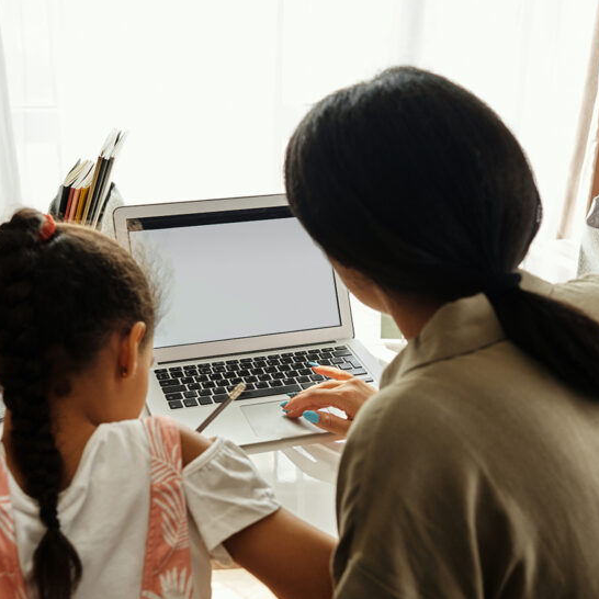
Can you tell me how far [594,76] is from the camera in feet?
8.45

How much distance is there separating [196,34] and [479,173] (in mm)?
1787

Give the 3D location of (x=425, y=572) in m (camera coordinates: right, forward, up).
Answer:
(0.09, 0.64, -0.21)

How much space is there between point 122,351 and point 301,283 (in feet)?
2.05

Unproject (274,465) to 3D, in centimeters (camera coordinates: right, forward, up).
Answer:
(-3, 117, -23)

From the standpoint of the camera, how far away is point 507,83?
2.60 metres

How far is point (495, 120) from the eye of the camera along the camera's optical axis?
2.39 ft

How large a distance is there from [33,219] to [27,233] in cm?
2

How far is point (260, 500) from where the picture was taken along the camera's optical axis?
0.88 m

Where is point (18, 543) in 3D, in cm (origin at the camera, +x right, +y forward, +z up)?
(-26, 77, -22)

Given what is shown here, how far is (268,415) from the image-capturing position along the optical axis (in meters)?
1.21

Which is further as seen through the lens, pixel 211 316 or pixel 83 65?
pixel 83 65

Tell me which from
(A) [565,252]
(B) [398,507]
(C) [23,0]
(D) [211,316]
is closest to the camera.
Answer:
(B) [398,507]

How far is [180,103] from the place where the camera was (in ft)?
7.78

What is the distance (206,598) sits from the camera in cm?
88

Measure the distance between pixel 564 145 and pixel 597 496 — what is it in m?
2.25

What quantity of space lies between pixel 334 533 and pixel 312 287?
484mm

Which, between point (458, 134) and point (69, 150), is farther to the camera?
point (69, 150)

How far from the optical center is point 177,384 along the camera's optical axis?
4.26 ft

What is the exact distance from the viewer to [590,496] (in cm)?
66

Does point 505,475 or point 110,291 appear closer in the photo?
point 505,475

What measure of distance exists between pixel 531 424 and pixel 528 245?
0.19 m

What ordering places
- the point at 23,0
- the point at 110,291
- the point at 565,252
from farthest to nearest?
the point at 565,252 > the point at 23,0 > the point at 110,291
